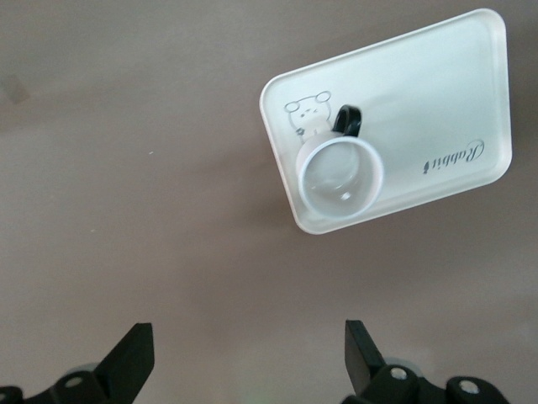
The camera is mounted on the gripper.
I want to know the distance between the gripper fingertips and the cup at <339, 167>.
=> 31.3 centimetres.
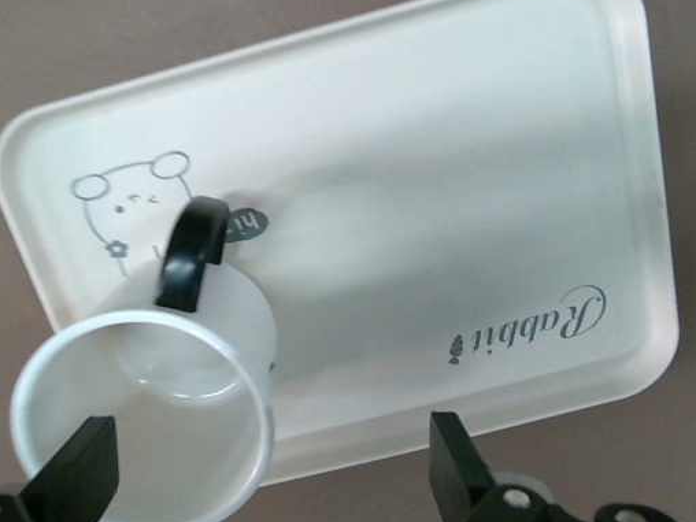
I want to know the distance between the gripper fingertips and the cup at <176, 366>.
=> 12.7 centimetres.
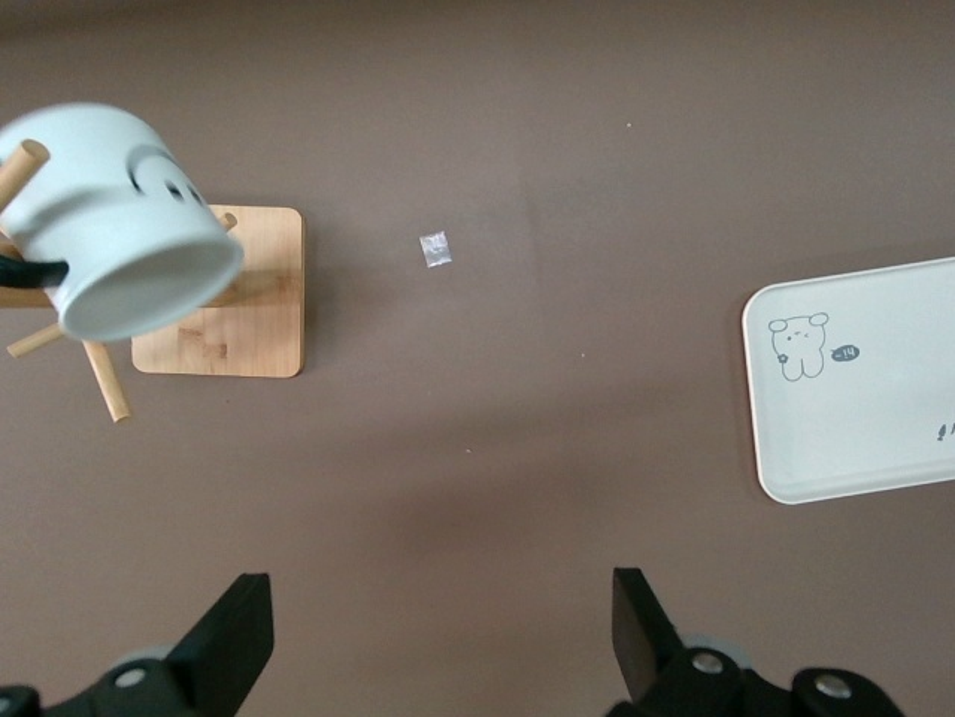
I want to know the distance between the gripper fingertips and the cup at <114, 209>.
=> 23.1 centimetres.
